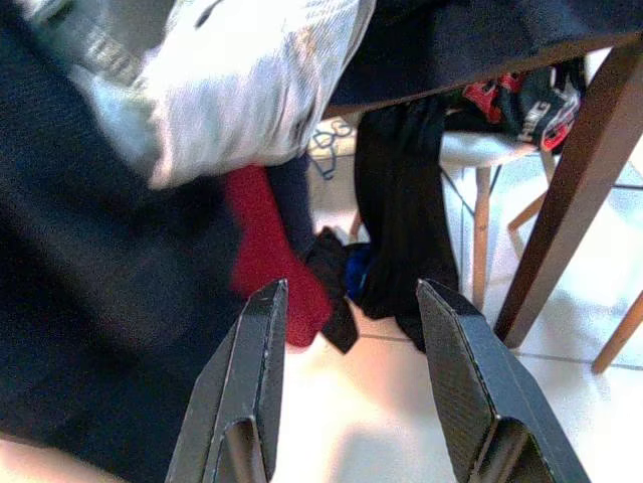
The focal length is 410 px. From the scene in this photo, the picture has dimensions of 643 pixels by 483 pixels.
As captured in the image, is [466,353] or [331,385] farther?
[331,385]

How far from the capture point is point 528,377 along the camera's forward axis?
7.6 centimetres

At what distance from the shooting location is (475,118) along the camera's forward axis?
0.575m

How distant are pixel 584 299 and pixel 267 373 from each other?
35.57 inches

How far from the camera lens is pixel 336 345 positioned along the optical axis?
84.6cm

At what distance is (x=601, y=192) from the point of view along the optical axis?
454 millimetres

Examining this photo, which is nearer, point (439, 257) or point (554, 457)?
point (554, 457)

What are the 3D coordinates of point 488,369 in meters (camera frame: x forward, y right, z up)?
(0.075, 0.031, -0.024)

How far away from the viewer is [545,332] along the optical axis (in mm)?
783

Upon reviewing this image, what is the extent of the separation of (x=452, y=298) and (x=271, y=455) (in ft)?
0.170

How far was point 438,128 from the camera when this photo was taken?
56.1 cm

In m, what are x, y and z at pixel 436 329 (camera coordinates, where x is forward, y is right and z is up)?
(0.097, 0.028, -0.022)

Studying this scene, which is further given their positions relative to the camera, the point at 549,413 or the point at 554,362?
the point at 554,362

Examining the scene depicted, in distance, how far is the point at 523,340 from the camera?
0.775 metres

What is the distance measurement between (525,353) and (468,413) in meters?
0.806

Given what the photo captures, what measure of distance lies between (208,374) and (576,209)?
1.683ft

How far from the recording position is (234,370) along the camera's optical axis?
0.247 feet

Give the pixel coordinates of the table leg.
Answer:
[564, 190]
